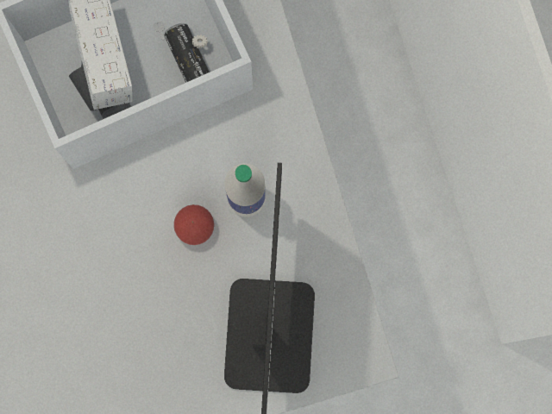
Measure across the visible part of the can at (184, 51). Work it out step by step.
Real span ≈ 4.9 cm
Edges: (174, 56), (196, 46)
Span in pixels = sqrt((196 - 174)^2 + (56 - 46)^2) = 24 px
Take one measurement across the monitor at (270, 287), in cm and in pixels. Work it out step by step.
Real span ≈ 16.5 cm
Edges: (231, 286), (313, 290)
Span in pixels = sqrt((313 - 231)^2 + (290 - 286)^2) = 82 px
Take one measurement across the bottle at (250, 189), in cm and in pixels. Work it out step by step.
Real span ≈ 7.2 cm
Edges: (226, 191), (264, 188)
Span in pixels = sqrt((264 - 226)^2 + (191 - 188)^2) = 38 px
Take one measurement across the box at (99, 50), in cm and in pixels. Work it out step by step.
Real span ≈ 7.6 cm
Edges: (81, 55), (120, 46)
Span in pixels = sqrt((120 - 81)^2 + (55 - 46)^2) = 40 px
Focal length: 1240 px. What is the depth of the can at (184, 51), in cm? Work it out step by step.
Distance from the camera = focal length * real span / span in pixels = 1240 * 4.9 / 24 = 253.2 cm
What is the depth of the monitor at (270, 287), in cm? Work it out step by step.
Distance from the camera = focal length * real span / span in pixels = 1240 * 16.5 / 82 = 249.5 cm
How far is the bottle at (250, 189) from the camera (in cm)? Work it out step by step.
Distance from the camera = focal length * real span / span in pixels = 1240 * 7.2 / 38 = 234.9 cm
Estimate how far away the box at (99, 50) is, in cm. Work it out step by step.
Distance from the camera = focal length * real span / span in pixels = 1240 * 7.6 / 40 = 235.6 cm
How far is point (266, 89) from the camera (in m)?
2.535
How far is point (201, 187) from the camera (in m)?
2.505
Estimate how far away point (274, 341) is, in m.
2.451
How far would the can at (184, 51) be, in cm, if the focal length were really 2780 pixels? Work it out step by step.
Distance from the camera = focal length * real span / span in pixels = 2780 * 4.9 / 24 = 567.6 cm
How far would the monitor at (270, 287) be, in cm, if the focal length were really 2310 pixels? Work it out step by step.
Distance from the camera = focal length * real span / span in pixels = 2310 * 16.5 / 82 = 464.8 cm
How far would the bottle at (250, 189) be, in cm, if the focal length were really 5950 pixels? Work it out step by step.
Distance from the camera = focal length * real span / span in pixels = 5950 * 7.2 / 38 = 1127.4 cm
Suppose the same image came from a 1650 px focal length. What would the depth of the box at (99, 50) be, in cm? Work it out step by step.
Distance from the camera = focal length * real span / span in pixels = 1650 * 7.6 / 40 = 313.5 cm
